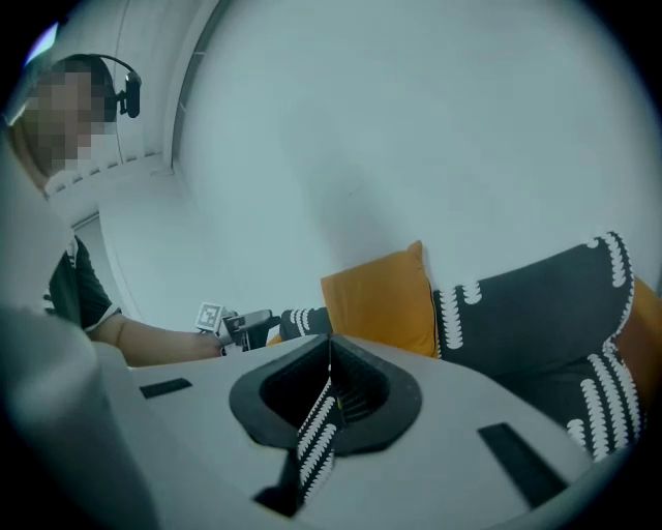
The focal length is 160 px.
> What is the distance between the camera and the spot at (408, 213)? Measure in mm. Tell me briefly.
About 342 millimeters from the camera.
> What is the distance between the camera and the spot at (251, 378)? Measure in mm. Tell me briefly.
About 55 millimeters from the camera.
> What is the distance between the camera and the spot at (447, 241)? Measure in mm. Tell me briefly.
About 314 millimeters from the camera.
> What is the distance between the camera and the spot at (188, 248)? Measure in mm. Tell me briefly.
About 1166 millimeters from the camera.
